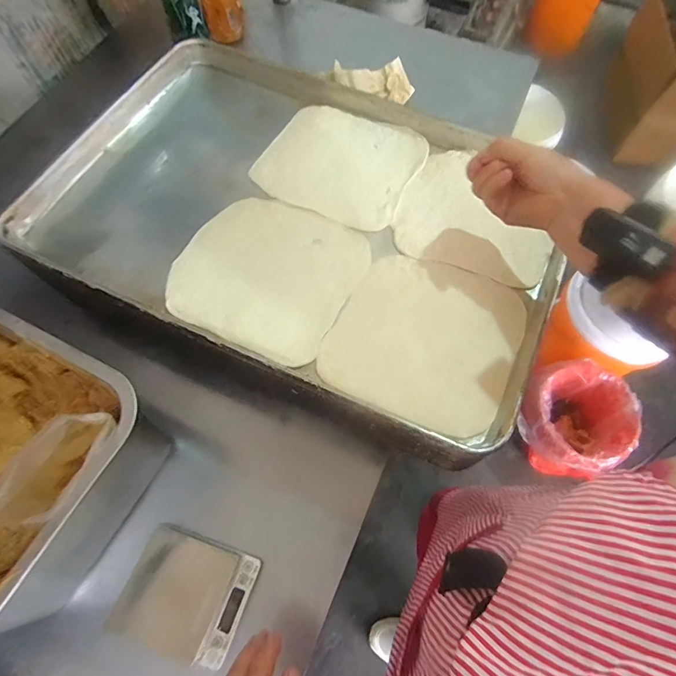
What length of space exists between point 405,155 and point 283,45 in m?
0.550

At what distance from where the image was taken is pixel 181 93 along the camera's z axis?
62.4 centimetres

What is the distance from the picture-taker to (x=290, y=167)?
57.1cm

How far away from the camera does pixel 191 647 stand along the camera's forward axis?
432mm

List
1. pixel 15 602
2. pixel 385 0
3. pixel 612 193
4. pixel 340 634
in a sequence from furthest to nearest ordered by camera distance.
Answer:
pixel 385 0 → pixel 340 634 → pixel 15 602 → pixel 612 193

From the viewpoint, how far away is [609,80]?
64.86 inches

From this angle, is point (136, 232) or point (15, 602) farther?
point (136, 232)

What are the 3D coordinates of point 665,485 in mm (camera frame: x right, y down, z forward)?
(175, 79, 210)

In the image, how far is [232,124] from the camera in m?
0.605

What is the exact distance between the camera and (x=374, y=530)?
1174 mm

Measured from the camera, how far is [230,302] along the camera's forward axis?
19.02 inches

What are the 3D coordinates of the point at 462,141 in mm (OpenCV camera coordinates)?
(171, -264, 575)

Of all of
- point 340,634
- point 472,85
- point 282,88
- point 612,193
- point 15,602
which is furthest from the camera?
point 340,634

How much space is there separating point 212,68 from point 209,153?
156mm

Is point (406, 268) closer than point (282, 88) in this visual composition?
Yes

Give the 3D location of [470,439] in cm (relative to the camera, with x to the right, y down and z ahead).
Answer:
(13.4, 10.1, 40.8)

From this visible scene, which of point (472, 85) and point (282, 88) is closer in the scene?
point (282, 88)

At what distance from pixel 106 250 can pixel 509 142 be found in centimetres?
45.9

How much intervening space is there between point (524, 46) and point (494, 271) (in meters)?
2.291

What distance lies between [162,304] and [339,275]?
0.197 meters

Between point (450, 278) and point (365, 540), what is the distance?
0.933 meters

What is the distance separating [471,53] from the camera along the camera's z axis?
827 millimetres

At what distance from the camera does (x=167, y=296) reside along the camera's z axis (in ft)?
1.597
